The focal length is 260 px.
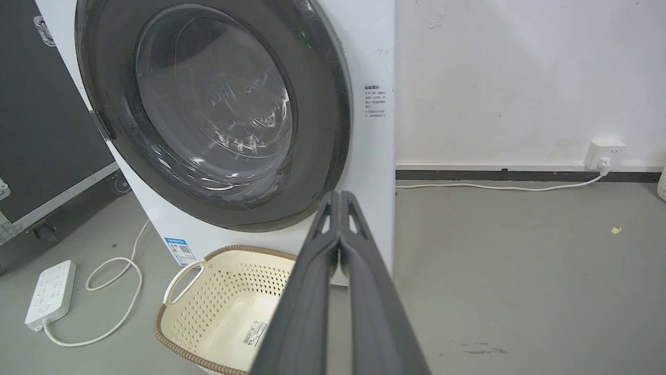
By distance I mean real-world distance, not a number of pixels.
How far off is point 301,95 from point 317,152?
86 mm

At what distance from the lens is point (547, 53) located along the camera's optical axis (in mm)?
722

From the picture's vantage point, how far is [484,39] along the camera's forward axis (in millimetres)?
736

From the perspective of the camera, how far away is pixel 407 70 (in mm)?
827

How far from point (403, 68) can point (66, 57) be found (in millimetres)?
824

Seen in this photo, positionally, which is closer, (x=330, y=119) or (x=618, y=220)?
(x=330, y=119)

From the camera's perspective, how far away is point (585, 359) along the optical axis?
46.0cm

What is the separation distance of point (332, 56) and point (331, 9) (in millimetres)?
67

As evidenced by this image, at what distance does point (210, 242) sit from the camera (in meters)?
0.650

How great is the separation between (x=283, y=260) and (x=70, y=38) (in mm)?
576

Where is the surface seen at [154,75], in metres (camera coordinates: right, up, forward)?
(-0.325, 0.204, 0.458)

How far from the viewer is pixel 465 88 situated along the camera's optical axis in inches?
32.18

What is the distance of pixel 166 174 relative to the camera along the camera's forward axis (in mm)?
511

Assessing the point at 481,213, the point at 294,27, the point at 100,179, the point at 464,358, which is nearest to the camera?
the point at 294,27

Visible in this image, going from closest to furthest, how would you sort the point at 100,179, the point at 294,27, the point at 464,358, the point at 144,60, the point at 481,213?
the point at 294,27, the point at 144,60, the point at 464,358, the point at 481,213, the point at 100,179

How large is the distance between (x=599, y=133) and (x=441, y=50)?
59.4cm

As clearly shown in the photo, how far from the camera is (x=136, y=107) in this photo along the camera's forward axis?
1.542 ft

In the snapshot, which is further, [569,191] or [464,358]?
[569,191]

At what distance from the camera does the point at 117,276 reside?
78.3cm

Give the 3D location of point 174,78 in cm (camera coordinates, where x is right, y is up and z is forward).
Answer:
(-29.1, 20.0, 46.3)

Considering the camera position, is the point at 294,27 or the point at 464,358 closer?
the point at 294,27

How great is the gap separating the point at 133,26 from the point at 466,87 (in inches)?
33.75

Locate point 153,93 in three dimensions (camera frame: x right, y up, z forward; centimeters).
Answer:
(-33.7, 17.7, 47.5)
